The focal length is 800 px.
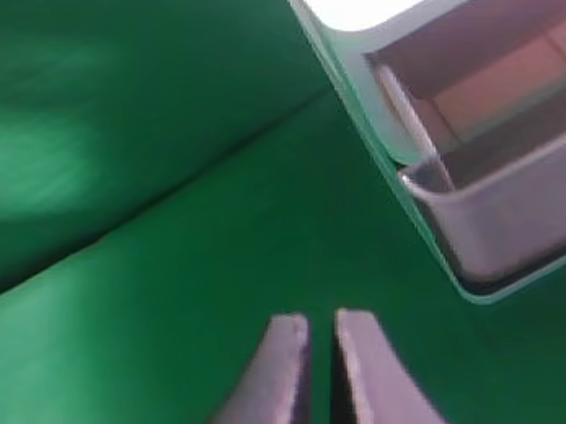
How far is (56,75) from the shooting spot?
1.906 ft

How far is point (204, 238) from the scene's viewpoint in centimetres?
68.0

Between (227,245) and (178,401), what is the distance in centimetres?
13.0

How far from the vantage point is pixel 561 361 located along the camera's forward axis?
1.730ft

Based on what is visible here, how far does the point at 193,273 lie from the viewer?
0.667 m

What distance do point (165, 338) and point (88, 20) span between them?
254mm

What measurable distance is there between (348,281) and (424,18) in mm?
312

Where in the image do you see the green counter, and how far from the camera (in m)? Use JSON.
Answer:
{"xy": [113, 385], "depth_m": 0.644}

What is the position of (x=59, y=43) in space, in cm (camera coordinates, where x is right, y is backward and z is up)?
(-15.6, -56.0, 11.8)

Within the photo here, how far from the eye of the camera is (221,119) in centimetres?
67.6

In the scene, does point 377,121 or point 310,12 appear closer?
point 310,12

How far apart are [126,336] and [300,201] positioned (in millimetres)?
178

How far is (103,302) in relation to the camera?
0.685 metres

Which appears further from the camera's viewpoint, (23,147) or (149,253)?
(149,253)

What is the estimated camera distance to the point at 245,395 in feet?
0.304

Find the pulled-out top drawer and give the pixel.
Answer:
[552,181]

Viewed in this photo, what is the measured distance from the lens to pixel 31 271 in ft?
2.381

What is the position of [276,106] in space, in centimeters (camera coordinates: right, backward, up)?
(-0.6, -69.1, 9.1)

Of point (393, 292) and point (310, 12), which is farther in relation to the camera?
point (393, 292)
